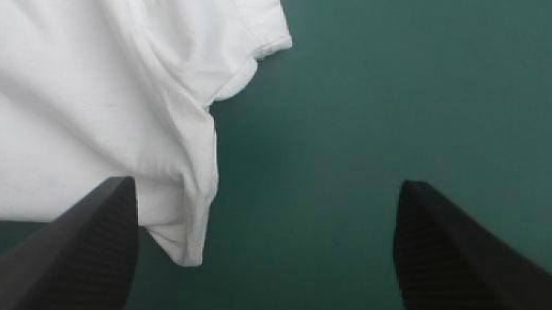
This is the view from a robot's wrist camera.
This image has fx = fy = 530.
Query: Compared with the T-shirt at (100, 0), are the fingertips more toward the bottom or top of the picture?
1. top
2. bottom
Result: 2
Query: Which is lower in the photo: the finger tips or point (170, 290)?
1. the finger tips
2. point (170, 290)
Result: 2
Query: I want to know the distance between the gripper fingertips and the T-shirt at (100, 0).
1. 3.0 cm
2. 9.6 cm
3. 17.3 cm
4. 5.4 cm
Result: 3
